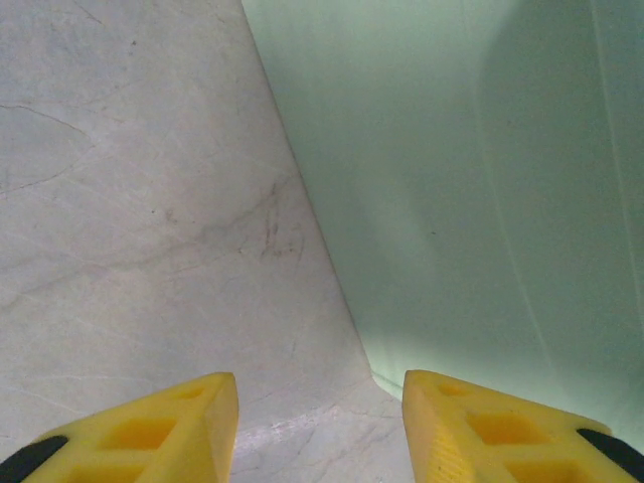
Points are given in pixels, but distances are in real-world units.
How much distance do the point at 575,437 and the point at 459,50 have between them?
9.8 centimetres

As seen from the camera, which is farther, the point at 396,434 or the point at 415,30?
the point at 396,434

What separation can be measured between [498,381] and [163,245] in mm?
170

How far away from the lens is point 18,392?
0.177 meters

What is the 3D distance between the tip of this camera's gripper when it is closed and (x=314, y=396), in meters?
0.177

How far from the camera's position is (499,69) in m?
0.102

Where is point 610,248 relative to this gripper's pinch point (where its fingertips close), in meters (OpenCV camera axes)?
(0.070, -0.034, 0.002)

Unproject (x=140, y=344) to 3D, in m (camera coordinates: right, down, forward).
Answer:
(-0.091, 0.053, 0.203)

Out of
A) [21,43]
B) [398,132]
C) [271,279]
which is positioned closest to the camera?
[398,132]

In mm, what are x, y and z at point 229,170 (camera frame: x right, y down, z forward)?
(-49, -41, 225)

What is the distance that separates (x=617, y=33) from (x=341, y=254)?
0.585ft

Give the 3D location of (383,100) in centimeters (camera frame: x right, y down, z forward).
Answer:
(2.5, -5.4, 14.8)

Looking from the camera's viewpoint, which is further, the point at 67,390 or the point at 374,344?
the point at 374,344

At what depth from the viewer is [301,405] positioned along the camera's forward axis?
0.253m

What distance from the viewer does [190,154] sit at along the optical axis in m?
0.213

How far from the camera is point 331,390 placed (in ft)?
0.868

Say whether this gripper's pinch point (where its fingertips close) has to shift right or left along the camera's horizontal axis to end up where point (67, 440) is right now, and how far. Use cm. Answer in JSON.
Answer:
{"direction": "left", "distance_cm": 4.1}

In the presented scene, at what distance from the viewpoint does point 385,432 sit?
0.953ft

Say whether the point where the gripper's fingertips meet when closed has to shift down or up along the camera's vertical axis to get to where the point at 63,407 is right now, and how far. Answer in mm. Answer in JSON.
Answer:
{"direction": "down", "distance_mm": 43}

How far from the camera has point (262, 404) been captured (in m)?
0.239

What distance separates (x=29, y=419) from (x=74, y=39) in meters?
0.178

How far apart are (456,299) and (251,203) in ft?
0.418

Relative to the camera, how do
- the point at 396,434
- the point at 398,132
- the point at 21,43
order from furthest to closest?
the point at 396,434 > the point at 21,43 > the point at 398,132

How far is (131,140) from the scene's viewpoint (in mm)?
198

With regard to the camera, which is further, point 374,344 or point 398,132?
point 374,344

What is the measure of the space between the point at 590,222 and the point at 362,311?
168 mm

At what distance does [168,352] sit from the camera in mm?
210
